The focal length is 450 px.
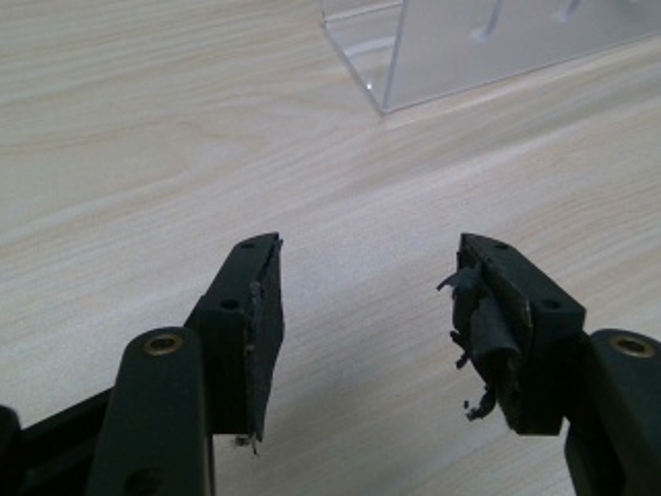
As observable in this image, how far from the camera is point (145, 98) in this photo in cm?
19.0

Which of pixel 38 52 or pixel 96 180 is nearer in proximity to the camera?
pixel 96 180

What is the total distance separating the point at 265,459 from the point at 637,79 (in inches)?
8.97

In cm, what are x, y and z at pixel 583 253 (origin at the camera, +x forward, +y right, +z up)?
(16.0, 9.1, -0.2)

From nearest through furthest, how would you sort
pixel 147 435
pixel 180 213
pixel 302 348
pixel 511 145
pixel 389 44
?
pixel 147 435
pixel 302 348
pixel 180 213
pixel 511 145
pixel 389 44

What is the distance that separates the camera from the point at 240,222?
16.1cm

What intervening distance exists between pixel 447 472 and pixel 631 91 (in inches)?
7.40

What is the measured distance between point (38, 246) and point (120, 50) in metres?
0.102

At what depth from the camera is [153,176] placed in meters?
0.170

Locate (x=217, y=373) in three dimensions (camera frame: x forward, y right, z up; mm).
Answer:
(75, -19, -21)

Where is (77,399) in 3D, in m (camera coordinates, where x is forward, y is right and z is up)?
(0.130, -0.074, -0.044)

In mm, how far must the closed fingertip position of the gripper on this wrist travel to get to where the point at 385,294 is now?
38

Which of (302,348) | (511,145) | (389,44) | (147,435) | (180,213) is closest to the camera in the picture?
(147,435)

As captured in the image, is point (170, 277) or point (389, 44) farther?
point (389, 44)

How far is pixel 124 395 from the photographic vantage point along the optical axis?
0.059 m

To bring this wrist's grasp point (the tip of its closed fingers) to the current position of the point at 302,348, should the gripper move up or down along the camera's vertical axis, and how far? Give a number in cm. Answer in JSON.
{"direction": "down", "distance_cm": 2.4}

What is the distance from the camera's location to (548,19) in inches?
7.00

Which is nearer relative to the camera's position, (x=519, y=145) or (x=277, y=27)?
(x=519, y=145)

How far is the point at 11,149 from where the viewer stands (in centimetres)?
17.4

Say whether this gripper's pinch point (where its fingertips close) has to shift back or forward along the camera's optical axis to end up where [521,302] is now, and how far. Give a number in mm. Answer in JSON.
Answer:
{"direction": "back", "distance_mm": 38}

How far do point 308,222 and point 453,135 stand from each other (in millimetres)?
74

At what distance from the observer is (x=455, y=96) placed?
0.197 m

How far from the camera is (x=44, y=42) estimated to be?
0.204m

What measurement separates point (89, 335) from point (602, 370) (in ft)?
0.450

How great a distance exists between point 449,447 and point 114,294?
11.4 centimetres

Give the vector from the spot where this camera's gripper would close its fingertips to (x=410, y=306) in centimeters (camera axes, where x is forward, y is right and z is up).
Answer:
(3.4, 1.6, -1.2)

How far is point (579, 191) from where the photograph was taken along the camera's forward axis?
0.174 metres
